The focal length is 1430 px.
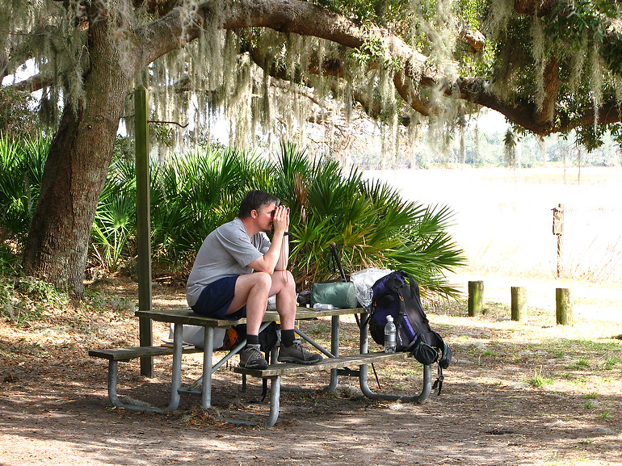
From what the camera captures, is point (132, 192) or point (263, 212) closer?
point (263, 212)

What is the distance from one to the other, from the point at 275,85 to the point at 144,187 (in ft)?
59.1

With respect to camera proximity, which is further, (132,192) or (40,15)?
(132,192)

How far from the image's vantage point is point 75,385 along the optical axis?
11108mm

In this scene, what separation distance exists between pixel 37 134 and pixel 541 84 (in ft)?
34.7

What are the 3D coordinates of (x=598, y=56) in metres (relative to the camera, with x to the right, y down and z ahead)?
(3.46, -2.13, 17.20)

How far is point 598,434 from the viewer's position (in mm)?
8331

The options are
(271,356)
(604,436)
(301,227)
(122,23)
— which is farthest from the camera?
(301,227)

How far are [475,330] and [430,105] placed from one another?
4.61 m

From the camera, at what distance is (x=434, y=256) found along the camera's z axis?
20810 millimetres

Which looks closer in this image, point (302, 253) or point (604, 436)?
point (604, 436)

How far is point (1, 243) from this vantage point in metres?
19.6

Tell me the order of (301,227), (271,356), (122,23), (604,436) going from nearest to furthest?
(604,436) < (271,356) < (122,23) < (301,227)

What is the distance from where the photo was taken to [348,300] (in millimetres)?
10428

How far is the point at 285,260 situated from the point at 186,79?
18.4m

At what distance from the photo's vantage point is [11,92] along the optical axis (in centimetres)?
2694

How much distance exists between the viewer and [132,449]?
740 cm

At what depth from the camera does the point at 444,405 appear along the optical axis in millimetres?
10488

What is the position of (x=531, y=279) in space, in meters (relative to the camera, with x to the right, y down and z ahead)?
(4.55, 0.97, 29.56)

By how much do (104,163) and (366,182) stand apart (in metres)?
5.84

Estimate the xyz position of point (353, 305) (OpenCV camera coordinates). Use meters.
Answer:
(0.31, 0.54, 10.55)

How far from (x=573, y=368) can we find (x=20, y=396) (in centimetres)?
551

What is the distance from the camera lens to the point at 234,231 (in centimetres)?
931
